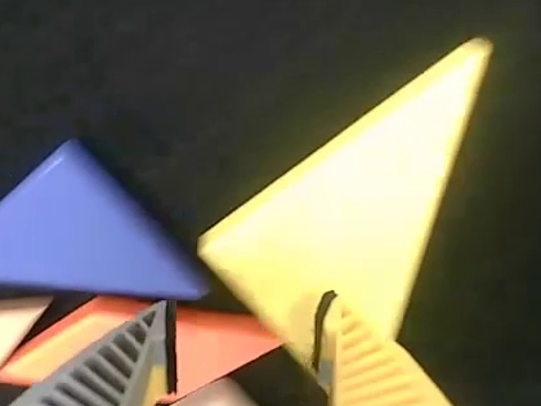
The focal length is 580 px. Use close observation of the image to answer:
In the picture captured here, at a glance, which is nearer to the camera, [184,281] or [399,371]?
[399,371]

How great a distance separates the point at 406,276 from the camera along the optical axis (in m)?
0.145

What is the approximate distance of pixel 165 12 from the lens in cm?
12.3

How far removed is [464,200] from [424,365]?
1.93 inches

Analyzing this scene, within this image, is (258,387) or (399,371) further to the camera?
(258,387)

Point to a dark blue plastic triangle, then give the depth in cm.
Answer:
(70,232), 13.7 cm

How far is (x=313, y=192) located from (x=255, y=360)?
0.053m

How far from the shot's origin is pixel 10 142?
0.133 meters

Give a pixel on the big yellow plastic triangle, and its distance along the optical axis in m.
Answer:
(347, 206), 0.137 m

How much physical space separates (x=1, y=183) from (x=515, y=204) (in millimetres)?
122

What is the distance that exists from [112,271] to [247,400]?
0.185 feet

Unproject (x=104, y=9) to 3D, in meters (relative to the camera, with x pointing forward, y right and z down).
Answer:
(0.122, -0.035, -0.040)

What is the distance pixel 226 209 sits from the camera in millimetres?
141

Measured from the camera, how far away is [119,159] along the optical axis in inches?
5.33

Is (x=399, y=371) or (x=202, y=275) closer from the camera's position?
(x=399, y=371)

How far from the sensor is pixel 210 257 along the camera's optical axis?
143 mm

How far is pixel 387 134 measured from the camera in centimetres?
13.1

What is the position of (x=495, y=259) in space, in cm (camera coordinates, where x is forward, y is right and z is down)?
(14.8, 5.5, 1.4)

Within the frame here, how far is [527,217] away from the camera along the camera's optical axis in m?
0.144
